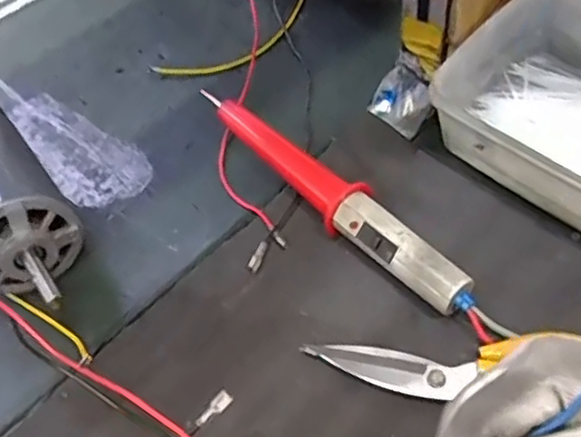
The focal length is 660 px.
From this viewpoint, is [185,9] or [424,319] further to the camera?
[185,9]

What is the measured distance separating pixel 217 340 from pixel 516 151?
241mm

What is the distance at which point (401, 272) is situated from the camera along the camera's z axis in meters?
0.43

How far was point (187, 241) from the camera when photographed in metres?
0.50

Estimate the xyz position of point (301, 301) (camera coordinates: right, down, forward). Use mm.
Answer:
(8, 58, 451)

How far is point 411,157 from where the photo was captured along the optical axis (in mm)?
527

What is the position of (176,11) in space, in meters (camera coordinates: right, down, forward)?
(-0.119, -0.217, 0.718)

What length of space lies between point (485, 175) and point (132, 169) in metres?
0.29

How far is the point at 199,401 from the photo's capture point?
1.327ft

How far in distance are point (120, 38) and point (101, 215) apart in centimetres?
24.2

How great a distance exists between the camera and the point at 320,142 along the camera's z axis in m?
0.55

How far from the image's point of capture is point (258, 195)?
518 millimetres

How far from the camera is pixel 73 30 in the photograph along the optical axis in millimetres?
708

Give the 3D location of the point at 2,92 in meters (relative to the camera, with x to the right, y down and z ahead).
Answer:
(-0.272, -0.119, 0.655)

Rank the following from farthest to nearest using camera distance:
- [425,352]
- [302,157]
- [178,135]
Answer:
[178,135]
[302,157]
[425,352]

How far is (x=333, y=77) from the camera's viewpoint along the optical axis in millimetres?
600

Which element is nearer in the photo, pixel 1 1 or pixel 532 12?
pixel 532 12

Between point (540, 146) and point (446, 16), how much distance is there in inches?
4.83

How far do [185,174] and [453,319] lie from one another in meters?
0.26

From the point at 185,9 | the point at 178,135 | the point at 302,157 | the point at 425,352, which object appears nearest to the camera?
the point at 425,352

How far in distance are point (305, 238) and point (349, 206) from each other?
47 mm

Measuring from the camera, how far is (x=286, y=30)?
2.168 feet

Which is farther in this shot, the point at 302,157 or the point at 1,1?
the point at 1,1
